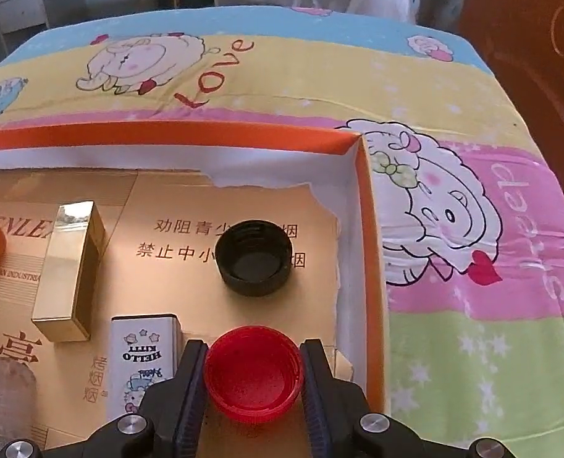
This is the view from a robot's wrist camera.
1. Is pixel 269,242 located more distant from the camera compared to pixel 28,30?
Nope
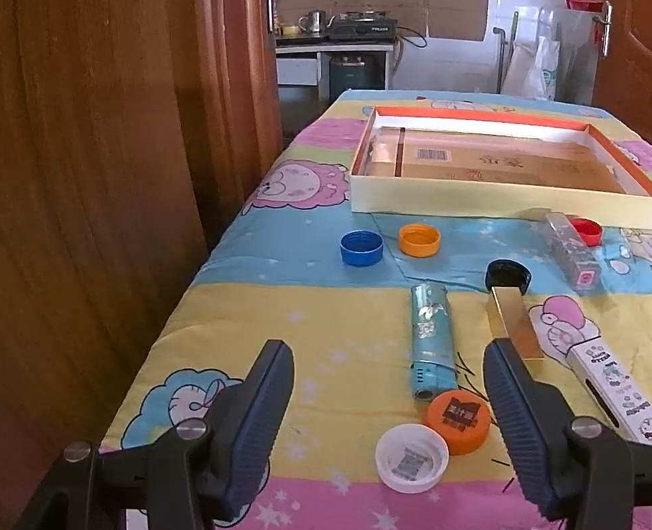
2. Is pixel 39,220 located more distant from the camera compared to pixel 182,466?
Yep
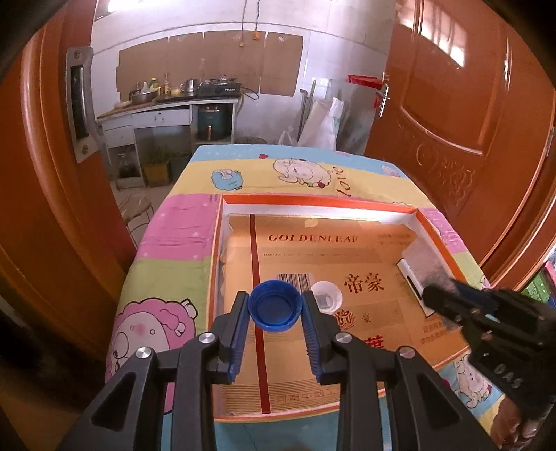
3. Is pixel 417,250 located more distant from the camera compared to pixel 317,369?
Yep
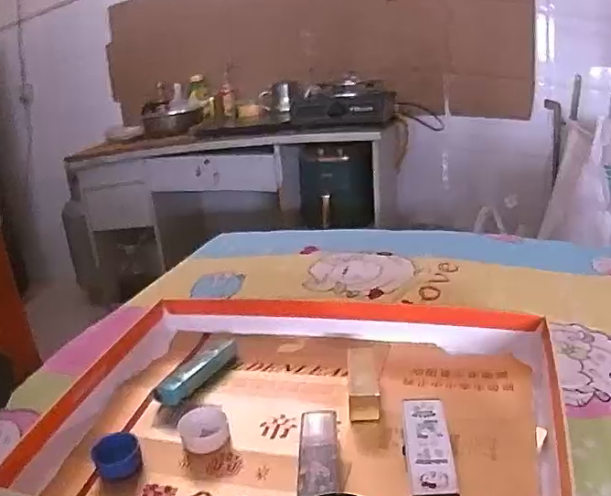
4. Is pixel 411,348 located more distant from the camera compared to pixel 48,257?
Nope
